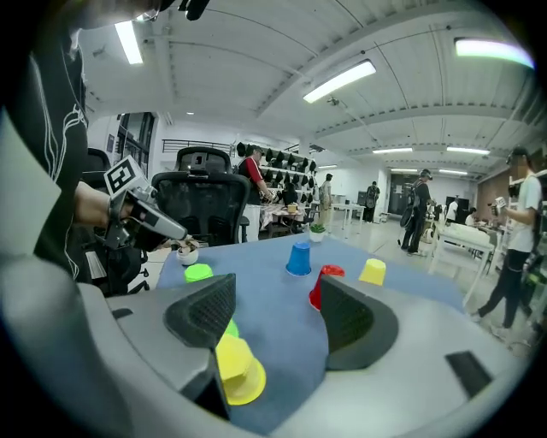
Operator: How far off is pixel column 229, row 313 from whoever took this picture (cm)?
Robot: The depth is 7.8 cm.
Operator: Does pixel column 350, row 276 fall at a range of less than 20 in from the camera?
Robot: yes
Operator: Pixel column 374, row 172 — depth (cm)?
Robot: About 439.0 cm.
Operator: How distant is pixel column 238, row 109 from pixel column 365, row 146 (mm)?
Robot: Close to 4339 mm.
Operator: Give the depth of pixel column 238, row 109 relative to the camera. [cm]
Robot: About 258.9 cm.
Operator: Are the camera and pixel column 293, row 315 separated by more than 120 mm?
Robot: yes
